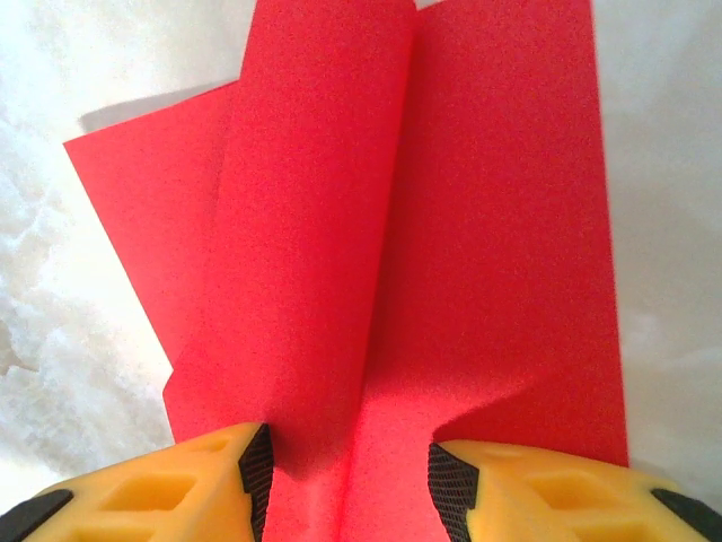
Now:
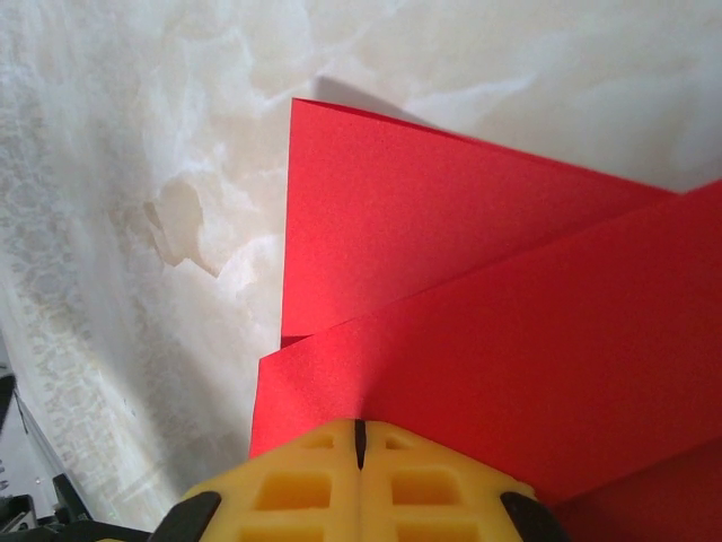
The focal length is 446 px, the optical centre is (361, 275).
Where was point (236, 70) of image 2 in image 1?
out of view
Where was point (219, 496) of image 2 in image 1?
on the gripper
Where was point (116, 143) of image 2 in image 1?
out of view
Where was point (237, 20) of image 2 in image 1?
out of view
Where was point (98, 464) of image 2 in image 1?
out of view
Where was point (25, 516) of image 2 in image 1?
out of view
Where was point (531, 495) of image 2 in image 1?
on the gripper
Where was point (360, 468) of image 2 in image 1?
on the gripper
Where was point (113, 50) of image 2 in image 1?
out of view
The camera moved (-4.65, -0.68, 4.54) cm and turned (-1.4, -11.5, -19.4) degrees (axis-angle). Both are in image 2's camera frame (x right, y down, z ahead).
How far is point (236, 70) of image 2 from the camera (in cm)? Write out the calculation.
Match in image 1: out of view, so can't triangulate
Estimated depth ≈ 9.6 cm
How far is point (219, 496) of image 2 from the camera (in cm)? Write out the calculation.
Match in image 1: it moves with the camera, so can't triangulate
Estimated depth ≈ 6.3 cm
